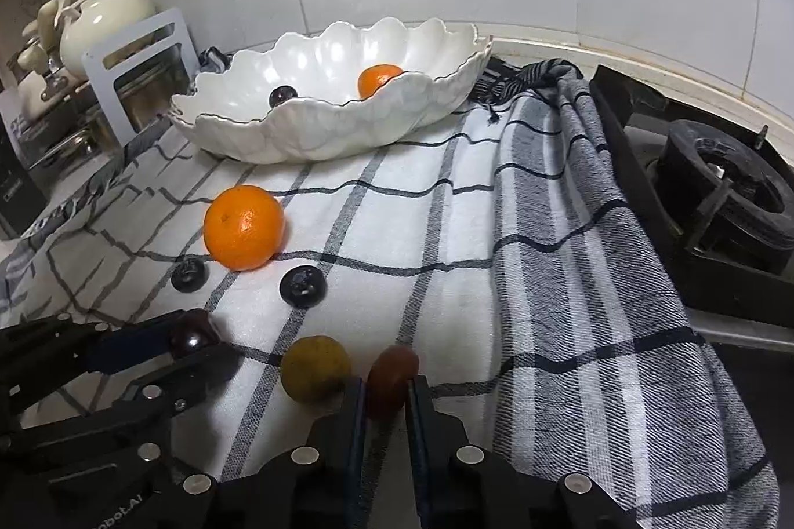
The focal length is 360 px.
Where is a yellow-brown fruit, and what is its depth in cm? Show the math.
Location: (314, 368)
Edge pixels: (295, 340), (329, 393)
Size in the image = sqrt((329 - 295)^2 + (393 - 340)^2) = 63 px
Real size: about 2.4 cm
Depth = focal length * real size / size in the image = 360 * 2.4 / 63 = 13.7 cm
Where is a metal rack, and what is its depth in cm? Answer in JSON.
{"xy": [137, 66], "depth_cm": 31.1}
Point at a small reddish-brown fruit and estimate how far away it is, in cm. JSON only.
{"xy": [391, 377], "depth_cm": 12.2}
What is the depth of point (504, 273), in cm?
14.9
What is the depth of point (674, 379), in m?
0.092
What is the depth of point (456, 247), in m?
0.177
